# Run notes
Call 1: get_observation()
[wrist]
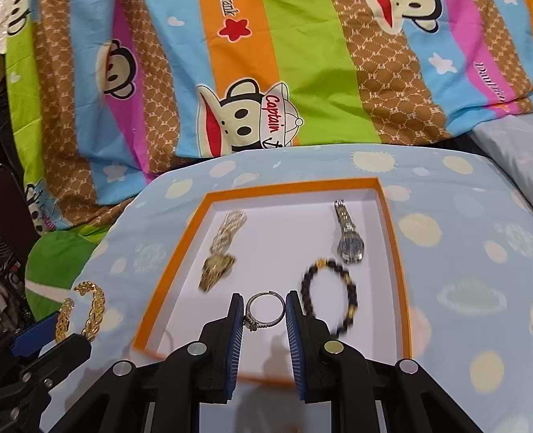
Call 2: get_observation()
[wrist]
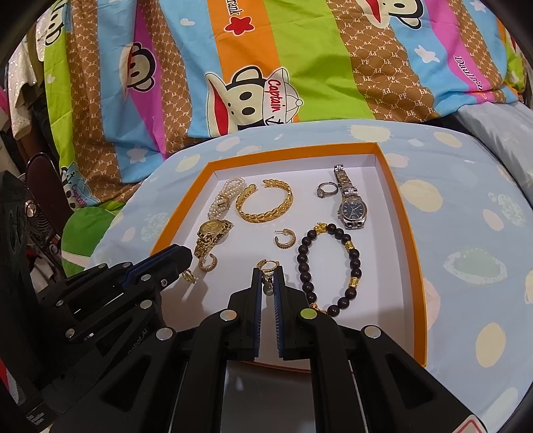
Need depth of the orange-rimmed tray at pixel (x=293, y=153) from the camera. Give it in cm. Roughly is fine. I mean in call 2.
22
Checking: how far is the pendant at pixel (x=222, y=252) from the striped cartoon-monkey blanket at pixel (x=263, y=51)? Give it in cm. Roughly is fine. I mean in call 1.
41
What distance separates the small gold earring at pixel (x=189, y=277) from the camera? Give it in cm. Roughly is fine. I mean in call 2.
16
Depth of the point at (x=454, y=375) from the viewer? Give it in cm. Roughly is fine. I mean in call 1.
11
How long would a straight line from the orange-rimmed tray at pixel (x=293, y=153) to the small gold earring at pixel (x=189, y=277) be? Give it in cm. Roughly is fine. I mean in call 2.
17
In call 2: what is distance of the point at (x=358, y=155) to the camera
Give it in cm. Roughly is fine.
20
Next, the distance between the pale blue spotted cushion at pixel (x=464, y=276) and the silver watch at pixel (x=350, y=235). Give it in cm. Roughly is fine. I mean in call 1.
12
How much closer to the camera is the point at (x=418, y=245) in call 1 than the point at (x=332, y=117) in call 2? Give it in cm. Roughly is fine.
14
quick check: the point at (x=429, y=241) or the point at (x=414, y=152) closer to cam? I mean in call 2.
point at (x=429, y=241)
